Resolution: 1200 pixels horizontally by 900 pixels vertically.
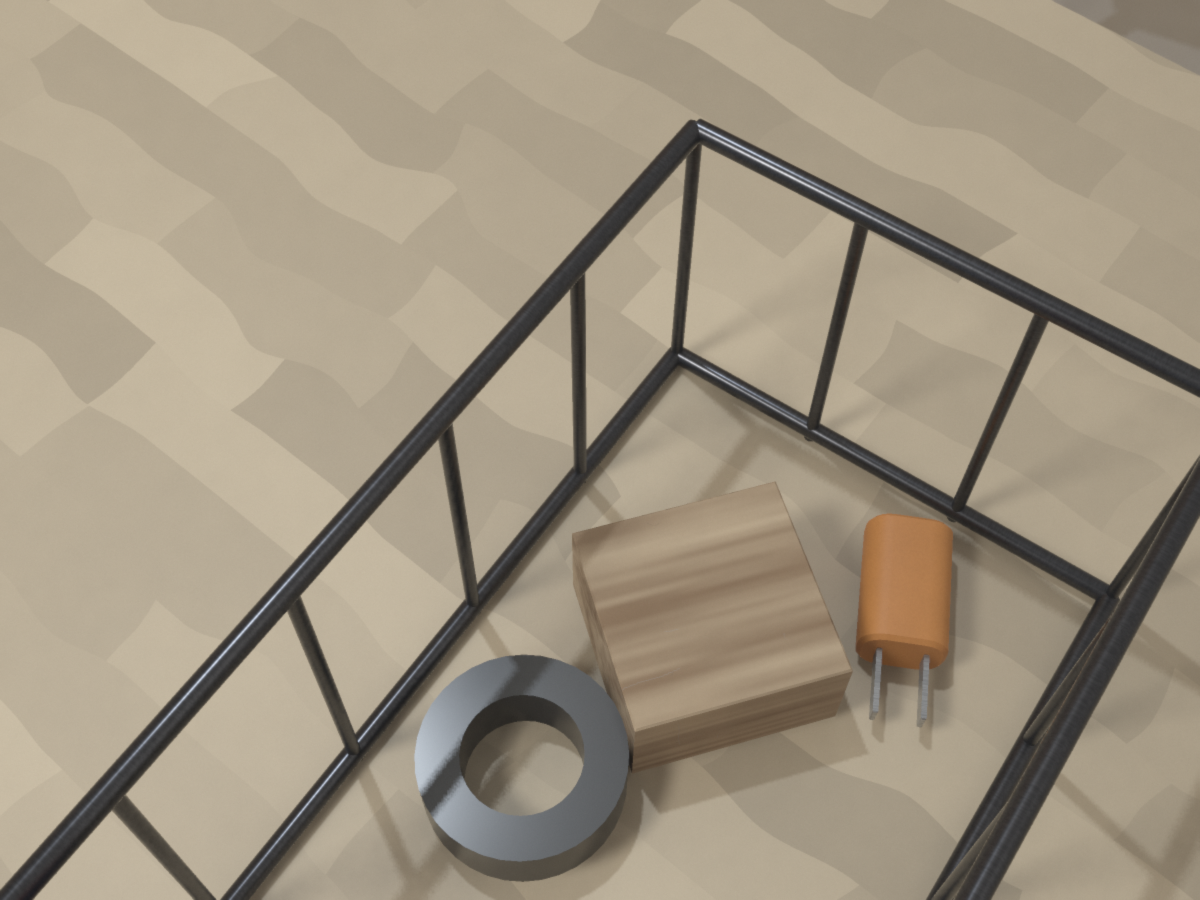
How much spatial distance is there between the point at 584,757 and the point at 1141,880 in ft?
0.482

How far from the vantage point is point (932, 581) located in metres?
0.399

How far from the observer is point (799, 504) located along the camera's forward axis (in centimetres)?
43.3

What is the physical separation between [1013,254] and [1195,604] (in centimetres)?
13.1

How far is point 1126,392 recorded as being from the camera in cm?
45.4

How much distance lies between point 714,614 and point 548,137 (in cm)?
20.4

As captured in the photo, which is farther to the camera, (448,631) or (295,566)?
(448,631)

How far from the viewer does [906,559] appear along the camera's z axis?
402mm

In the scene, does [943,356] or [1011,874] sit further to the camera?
[943,356]

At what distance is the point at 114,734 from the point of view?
0.395 meters

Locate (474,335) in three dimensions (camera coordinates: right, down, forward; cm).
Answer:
(-4.0, -3.6, 46.4)

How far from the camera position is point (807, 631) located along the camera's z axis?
1.233 feet

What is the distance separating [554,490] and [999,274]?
0.146 metres

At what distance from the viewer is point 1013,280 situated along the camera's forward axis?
0.343 meters

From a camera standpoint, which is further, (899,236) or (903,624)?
(903,624)

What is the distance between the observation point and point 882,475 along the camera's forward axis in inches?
17.01

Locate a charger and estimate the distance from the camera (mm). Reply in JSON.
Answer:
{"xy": [904, 599], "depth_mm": 396}

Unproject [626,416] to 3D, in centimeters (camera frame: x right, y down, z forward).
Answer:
(0.8, -1.0, 44.0)
